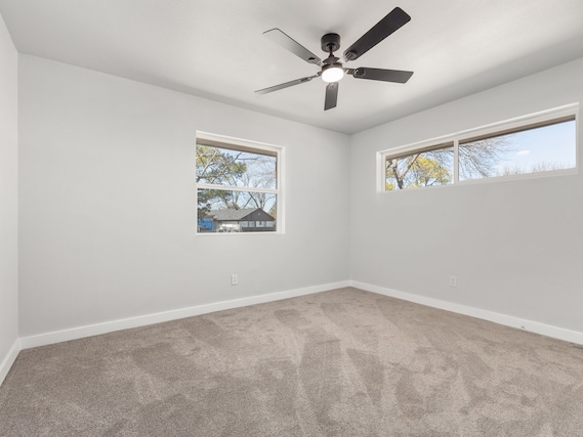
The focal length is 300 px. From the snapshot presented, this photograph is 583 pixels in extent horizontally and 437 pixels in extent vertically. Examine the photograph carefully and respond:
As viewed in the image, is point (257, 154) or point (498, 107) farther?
point (257, 154)

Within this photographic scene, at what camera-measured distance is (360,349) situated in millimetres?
2501

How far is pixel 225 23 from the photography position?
216cm

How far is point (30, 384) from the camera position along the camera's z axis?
2.00 m

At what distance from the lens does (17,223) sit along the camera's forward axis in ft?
8.31

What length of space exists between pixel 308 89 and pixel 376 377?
2.77 m

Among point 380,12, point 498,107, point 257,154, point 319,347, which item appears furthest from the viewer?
point 257,154

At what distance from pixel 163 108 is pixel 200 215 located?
1.23m

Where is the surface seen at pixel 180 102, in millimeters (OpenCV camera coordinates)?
(-1230, -1288, 3357)

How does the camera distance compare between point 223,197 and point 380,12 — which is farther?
point 223,197

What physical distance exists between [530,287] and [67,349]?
426 cm

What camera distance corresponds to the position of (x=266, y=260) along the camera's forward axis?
13.2ft

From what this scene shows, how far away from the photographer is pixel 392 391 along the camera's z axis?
188 centimetres

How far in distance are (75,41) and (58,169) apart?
3.54 feet

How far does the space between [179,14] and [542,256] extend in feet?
12.2

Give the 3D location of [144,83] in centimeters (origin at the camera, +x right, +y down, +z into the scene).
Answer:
(-152, -140, 313)

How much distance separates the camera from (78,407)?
1750 mm

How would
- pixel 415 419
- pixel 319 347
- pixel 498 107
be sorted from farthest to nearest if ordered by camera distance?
pixel 498 107
pixel 319 347
pixel 415 419

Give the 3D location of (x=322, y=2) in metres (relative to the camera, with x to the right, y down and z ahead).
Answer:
(0.20, -1.39, 1.93)

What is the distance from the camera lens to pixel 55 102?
2710 mm

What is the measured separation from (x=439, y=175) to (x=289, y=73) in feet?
7.55

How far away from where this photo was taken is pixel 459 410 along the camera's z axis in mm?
1685
